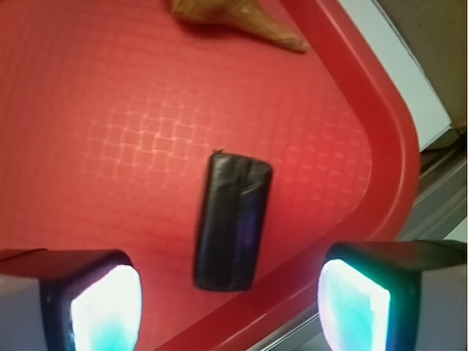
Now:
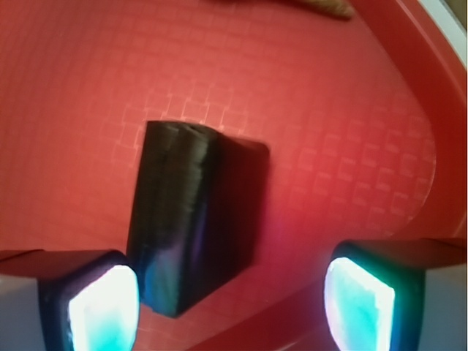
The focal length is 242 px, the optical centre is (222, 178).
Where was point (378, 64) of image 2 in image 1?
[327, 89]
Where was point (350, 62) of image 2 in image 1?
[305, 88]
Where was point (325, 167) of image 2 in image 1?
[289, 172]
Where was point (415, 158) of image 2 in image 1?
[356, 161]
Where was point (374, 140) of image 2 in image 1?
[324, 149]
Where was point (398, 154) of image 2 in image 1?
[343, 159]
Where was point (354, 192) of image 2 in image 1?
[311, 191]
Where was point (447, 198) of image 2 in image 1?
[381, 191]
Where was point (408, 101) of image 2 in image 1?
[350, 117]
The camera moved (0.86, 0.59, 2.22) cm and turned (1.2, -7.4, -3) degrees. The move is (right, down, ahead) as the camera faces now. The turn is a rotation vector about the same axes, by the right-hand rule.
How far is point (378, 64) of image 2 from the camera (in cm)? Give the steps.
Same point in image 1: (327, 89)
Lens distortion: too large to triangulate
Depth by eye: about 9.3 cm
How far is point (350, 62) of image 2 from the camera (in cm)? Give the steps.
Same point in image 1: (305, 88)
Lens distortion: too large to triangulate
Depth by eye: about 9.3 cm
